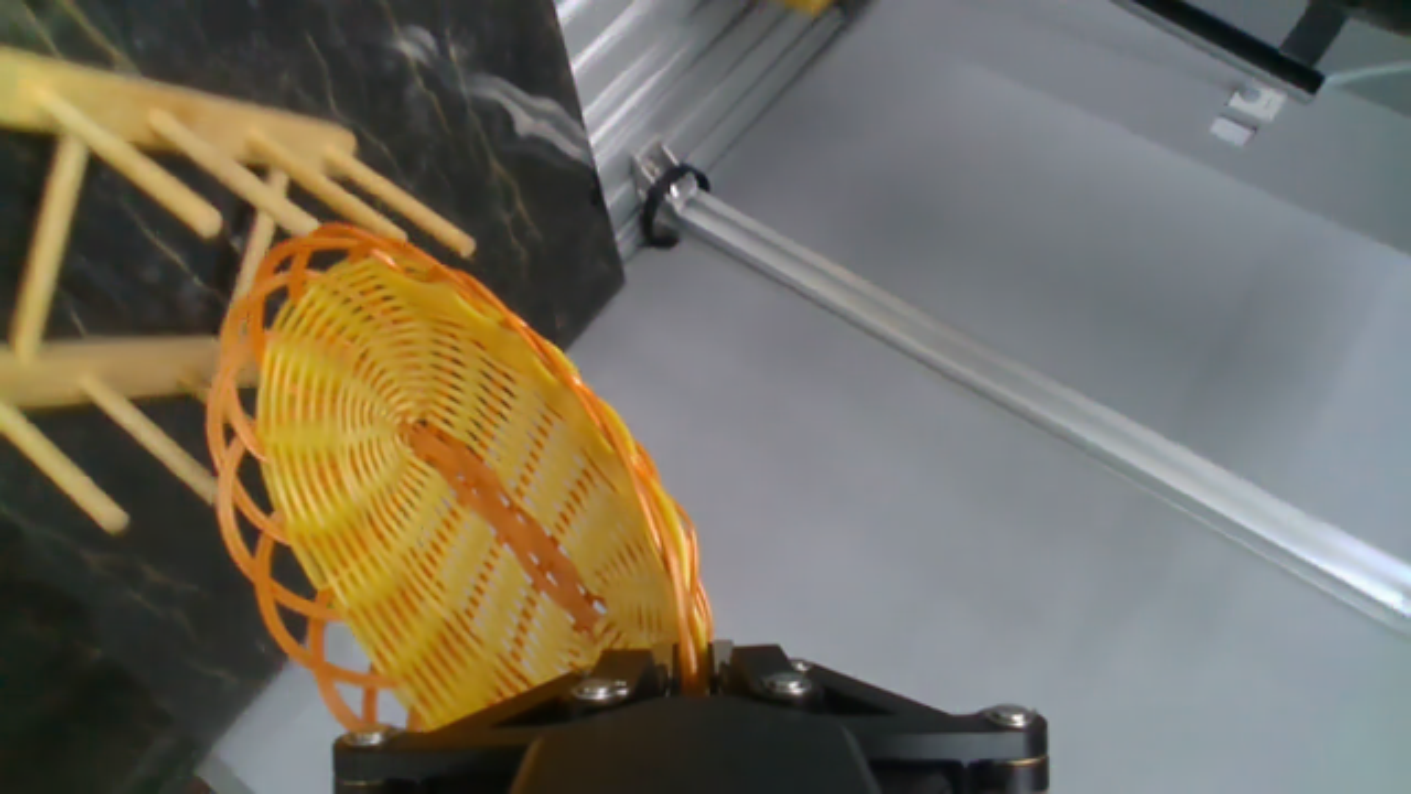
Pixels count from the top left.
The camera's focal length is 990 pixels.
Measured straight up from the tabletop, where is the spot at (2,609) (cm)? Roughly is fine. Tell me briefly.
It's 0 centimetres up.

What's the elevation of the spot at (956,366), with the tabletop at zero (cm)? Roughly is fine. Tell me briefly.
It's 27 centimetres up.

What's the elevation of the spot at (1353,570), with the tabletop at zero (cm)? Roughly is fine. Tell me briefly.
It's 52 centimetres up.

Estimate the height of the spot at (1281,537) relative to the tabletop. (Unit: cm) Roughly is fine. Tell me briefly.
Its height is 48 centimetres.

